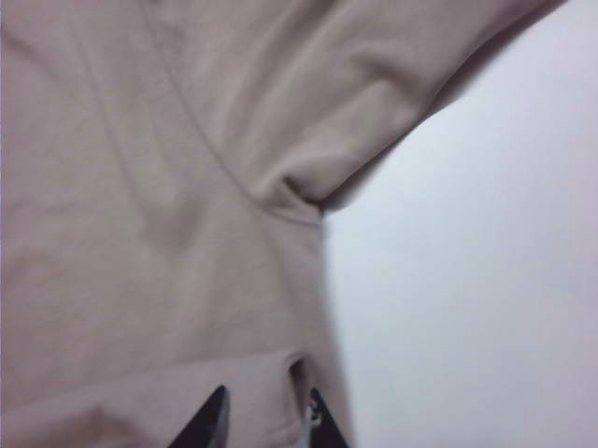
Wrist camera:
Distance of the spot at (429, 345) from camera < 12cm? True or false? false
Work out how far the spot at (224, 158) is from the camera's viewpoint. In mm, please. roughly 201mm
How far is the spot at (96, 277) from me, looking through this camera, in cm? roughly 21.8cm
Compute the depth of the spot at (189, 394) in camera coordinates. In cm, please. roughly 16.0cm
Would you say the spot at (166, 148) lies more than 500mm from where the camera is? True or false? false
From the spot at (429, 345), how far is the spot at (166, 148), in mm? roughly 155mm
